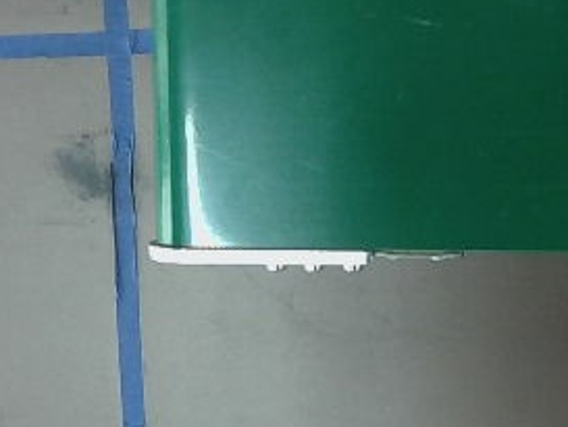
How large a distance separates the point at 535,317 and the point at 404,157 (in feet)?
0.400

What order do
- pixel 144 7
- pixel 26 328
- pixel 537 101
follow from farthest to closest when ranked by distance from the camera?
pixel 26 328, pixel 144 7, pixel 537 101

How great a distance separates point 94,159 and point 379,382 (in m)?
0.159

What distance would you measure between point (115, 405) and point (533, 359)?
0.189 meters

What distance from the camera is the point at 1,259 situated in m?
0.434

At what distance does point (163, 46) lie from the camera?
0.343 meters

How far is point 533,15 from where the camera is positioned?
1.080 ft

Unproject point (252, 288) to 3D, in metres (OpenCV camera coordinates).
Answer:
(-0.014, 0.033, 0.426)

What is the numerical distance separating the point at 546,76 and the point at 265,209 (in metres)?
0.109

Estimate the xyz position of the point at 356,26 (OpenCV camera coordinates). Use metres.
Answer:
(0.025, -0.065, 0.335)

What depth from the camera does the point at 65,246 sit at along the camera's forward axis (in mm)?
430

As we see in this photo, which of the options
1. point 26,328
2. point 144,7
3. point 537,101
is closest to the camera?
point 537,101

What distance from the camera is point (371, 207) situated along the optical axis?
0.342 m

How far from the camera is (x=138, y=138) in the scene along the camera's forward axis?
0.419 meters

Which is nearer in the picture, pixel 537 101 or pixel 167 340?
pixel 537 101

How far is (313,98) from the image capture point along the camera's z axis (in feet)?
1.113

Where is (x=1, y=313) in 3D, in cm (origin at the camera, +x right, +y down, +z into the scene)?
(-12.7, 4.5, 43.8)

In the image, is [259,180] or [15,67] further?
[15,67]

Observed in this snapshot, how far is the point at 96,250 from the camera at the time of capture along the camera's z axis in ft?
1.408

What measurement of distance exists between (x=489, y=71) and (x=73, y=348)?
0.226 metres

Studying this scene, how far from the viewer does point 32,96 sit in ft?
1.378

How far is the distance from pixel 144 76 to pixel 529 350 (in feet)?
0.674

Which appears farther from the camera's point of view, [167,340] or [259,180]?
[167,340]
